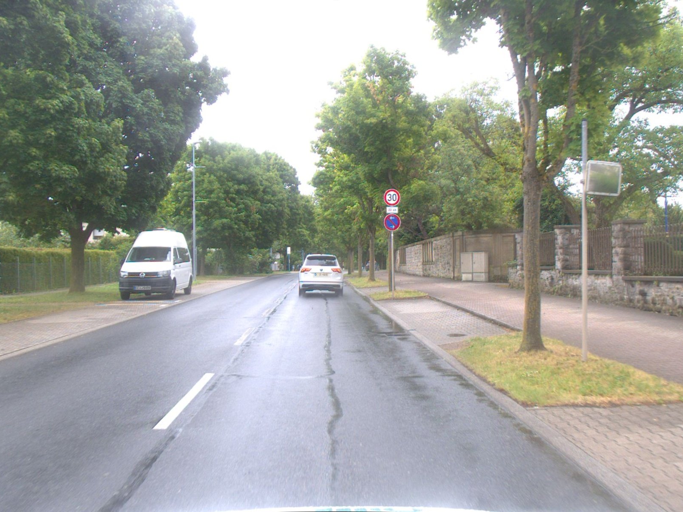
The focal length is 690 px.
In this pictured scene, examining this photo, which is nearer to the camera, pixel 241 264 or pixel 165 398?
pixel 165 398

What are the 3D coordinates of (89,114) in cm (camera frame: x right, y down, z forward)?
(-684, -366, 1856)

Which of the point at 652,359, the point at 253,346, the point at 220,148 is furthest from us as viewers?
the point at 220,148

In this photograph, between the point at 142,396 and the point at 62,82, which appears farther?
the point at 62,82

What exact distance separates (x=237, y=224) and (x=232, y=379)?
4290 cm

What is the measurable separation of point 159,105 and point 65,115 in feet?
28.1

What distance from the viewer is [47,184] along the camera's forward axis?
56.0 ft

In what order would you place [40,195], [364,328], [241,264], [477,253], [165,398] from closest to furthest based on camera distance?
[165,398] → [364,328] → [40,195] → [477,253] → [241,264]

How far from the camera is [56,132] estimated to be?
16.8m

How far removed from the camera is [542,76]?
10590mm

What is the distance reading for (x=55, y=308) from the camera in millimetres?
19740

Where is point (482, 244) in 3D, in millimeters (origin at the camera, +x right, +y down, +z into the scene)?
(7215, -572, 35447)

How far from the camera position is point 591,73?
33.4ft

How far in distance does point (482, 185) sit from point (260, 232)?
32363 millimetres

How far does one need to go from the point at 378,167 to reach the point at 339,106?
2666 millimetres

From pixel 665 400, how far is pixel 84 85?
670 inches

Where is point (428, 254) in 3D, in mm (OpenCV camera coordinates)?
(5919, -101, 46873)

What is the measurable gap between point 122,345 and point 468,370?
6024 millimetres

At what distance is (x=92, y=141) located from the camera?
1803 centimetres

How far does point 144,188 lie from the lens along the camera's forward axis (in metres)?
26.7

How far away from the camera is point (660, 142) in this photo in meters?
23.8

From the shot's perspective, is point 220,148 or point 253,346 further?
point 220,148

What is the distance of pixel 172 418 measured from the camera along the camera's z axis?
6542 millimetres
